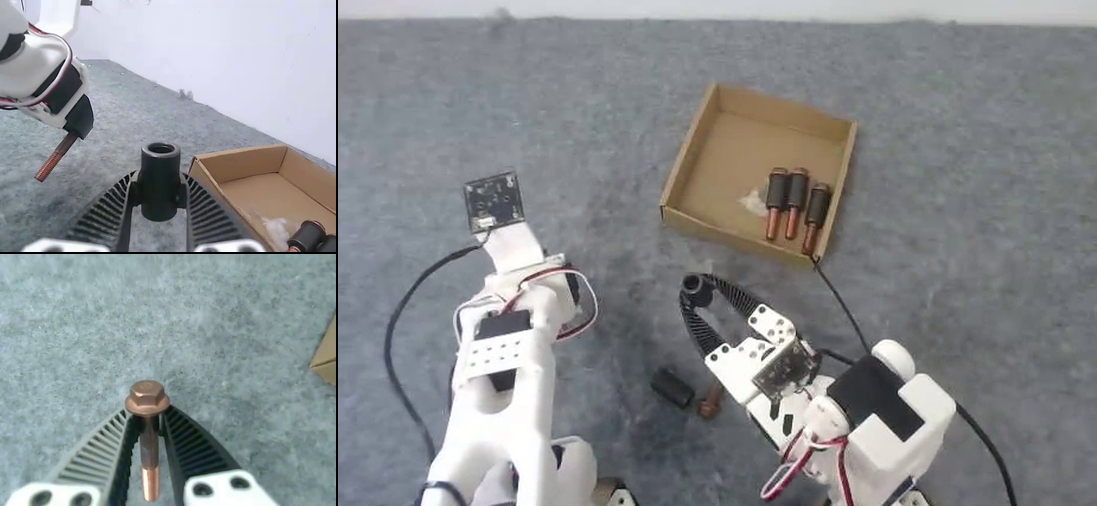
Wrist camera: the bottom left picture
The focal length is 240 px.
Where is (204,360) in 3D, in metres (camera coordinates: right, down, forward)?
(0.024, -0.014, 0.159)

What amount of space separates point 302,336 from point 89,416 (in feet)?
0.510

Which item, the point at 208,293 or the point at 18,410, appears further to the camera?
the point at 208,293

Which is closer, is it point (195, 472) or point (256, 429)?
point (195, 472)

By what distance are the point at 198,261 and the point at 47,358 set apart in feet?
0.416

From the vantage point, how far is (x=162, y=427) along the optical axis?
0.115m

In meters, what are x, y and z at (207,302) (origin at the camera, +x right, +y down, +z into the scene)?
(0.029, -0.056, 0.170)

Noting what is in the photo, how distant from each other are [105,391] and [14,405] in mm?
54

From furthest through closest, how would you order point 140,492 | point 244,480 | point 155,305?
point 155,305 → point 140,492 → point 244,480

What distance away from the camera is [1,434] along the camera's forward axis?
140 millimetres

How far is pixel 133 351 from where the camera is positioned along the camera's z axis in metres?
0.156

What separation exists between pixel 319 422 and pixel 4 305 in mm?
223

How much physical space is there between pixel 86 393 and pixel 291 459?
0.135 meters

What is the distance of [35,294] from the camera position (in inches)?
6.35

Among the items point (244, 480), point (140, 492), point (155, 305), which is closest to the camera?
point (244, 480)

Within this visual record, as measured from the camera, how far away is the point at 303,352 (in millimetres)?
166

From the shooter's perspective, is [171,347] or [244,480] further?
[171,347]

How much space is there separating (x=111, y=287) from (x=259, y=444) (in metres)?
0.145

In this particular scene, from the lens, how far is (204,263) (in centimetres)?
17.7

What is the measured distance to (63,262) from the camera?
169 mm

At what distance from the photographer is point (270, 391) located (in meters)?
0.157

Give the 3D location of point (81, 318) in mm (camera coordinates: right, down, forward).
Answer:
(-58, -42, 159)

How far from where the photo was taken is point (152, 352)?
15.7 centimetres
